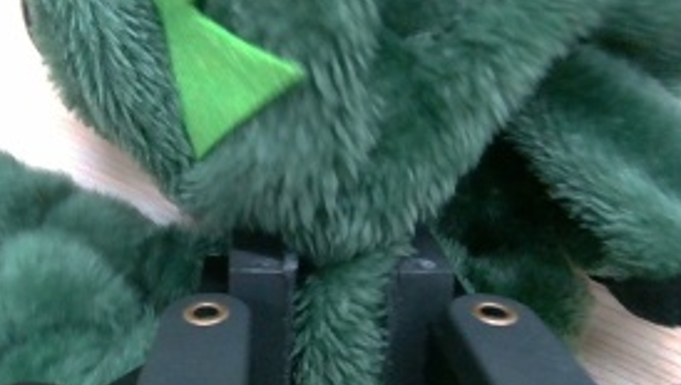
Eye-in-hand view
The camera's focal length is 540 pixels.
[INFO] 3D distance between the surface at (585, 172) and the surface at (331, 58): 2 in
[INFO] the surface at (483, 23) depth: 3 in
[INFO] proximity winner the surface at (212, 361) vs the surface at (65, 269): the surface at (212, 361)
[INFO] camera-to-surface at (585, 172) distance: 4 in
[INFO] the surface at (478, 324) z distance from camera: 3 in
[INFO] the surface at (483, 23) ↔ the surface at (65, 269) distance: 3 in
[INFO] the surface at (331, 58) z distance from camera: 3 in
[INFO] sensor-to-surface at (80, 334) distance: 3 in
